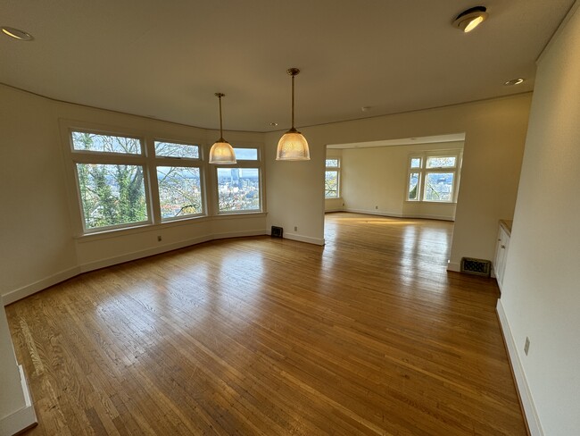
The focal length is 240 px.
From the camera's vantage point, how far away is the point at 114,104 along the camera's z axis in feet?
12.2

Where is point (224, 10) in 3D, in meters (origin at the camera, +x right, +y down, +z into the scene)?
(-0.45, -1.41, 1.60)

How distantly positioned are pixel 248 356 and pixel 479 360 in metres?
2.05

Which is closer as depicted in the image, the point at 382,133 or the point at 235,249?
the point at 382,133

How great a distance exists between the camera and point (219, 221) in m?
6.14

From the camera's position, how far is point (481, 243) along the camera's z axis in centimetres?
377

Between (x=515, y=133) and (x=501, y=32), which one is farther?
(x=515, y=133)

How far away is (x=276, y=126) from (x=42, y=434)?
537 centimetres

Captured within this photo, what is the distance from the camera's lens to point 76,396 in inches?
68.9

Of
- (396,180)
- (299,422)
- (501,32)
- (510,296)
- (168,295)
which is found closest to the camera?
(299,422)

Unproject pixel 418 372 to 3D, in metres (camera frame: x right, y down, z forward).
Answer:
(1.07, 1.28, 1.95)

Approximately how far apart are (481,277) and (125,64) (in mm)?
5506

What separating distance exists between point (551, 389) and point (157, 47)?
3671mm

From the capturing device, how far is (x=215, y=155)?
320 cm

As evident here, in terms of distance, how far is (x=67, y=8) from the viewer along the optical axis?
157cm

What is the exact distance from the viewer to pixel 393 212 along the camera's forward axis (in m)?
9.49

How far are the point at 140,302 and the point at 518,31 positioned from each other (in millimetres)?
4660

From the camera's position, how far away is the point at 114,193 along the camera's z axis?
432cm

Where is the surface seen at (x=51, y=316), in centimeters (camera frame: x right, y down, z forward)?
(-278, 115, 274)

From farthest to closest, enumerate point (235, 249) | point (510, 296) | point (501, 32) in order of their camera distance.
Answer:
point (235, 249)
point (510, 296)
point (501, 32)

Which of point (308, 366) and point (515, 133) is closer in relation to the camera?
point (308, 366)

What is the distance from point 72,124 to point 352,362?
5.04m

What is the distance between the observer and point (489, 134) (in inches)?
138
